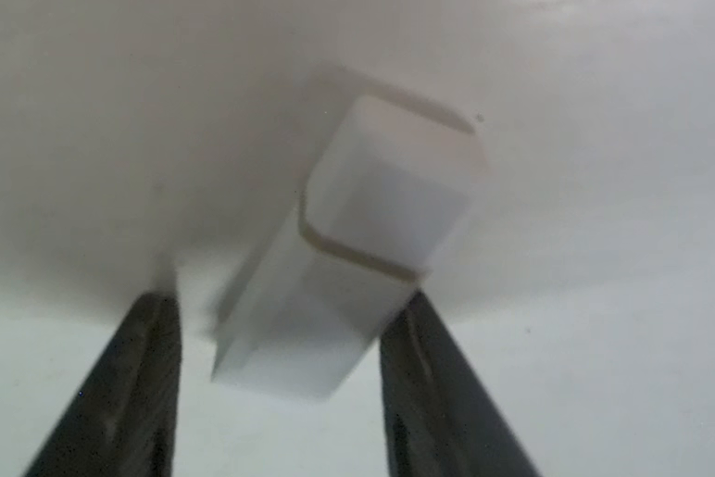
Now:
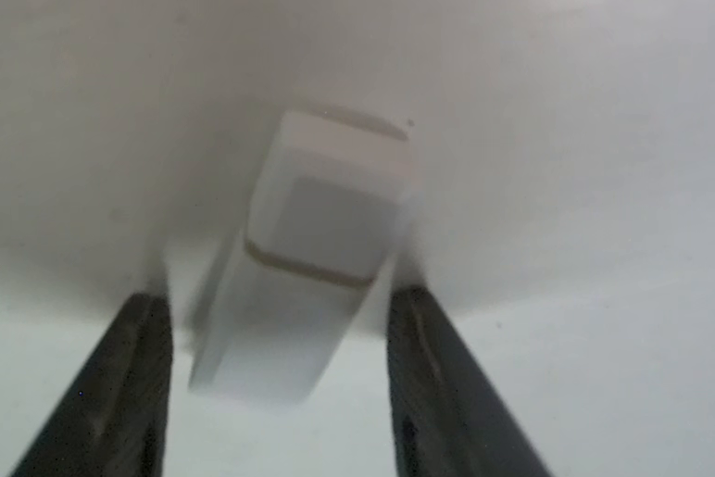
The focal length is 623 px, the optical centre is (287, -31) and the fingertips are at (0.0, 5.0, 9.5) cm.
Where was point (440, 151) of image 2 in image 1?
[502, 148]
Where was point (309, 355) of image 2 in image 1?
[349, 347]
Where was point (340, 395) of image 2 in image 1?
[361, 391]
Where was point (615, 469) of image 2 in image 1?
out of view
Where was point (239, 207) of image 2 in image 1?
[293, 192]
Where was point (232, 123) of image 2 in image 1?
[297, 107]
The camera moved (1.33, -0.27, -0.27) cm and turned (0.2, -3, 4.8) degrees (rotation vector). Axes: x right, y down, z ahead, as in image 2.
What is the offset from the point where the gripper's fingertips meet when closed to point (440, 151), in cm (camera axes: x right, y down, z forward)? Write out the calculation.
Match in image 1: (502, 148)
Lens distortion: small
Corrected for the turn = (502, 148) rotated by (-0.2, 3, -4.8) degrees = (554, 134)
Disparity in x = 554 − 440 = 114 px
Pixels from centre = 554 − 287 = 267 px
Depth = (focal length × move right − pixels from centre × move ahead) ÷ disparity = (623 × 1.33 − 267 × (-0.27)) ÷ 114 = (828.59 − (-72.09)) ÷ 114 = 900.68 ÷ 114 = 7.9 cm
Right of the camera = (x − centre x) × depth ÷ focal length = (440 − 287) × 7.9 ÷ 623 = 1.9 cm
Down from the camera = (y − centre y) × depth ÷ focal length = (151 − (-31)) × 7.9 ÷ 623 = 2.3 cm
From the fingertips = (right, down, depth) − fingertips = (1.9, 2.3, 7.9) − (0.0, 5.0, 9.5) = (1.9, -2.7, -1.6) cm
Between the fingers? no
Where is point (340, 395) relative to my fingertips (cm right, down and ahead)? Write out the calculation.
Match in image 1: (361, 391)
Lens distortion: small
Corrected for the turn = (361, 391) rotated by (-0.2, 3, -4.8) degrees = (430, 389)
Disparity in x = 430 − 340 = 90 px
Pixels from centre = 430 − 287 = 143 px
Depth = (focal length × move right − pixels from centre × move ahead) ÷ disparity = (623 × 1.33 − 143 × (-0.27)) ÷ 90 = (828.59 − (-38.61)) ÷ 90 = 867.2 ÷ 90 = 9.6 cm
Right of the camera ≈ 0.8 cm
Down from the camera ≈ 6.2 cm
From the fingertips = (right, down, depth) − fingertips = (0.8, 6.2, 9.6) − (0.0, 5.0, 9.5) = (0.8, 1.2, 0.1) cm
Between the fingers? maybe
